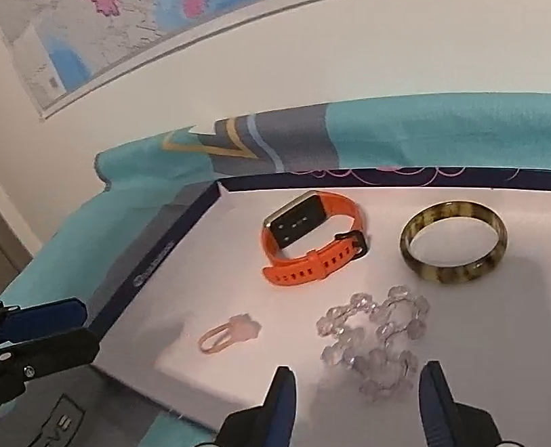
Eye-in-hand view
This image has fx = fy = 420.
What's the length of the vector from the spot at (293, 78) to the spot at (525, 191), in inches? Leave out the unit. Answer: 9.3
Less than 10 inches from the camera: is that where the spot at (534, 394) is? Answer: yes
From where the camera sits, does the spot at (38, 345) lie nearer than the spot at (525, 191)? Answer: yes
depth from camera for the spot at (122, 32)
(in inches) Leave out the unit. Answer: 17.7
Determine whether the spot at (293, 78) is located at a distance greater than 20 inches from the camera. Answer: no
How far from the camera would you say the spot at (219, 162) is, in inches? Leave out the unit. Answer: 18.4
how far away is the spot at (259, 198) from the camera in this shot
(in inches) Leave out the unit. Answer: 13.2
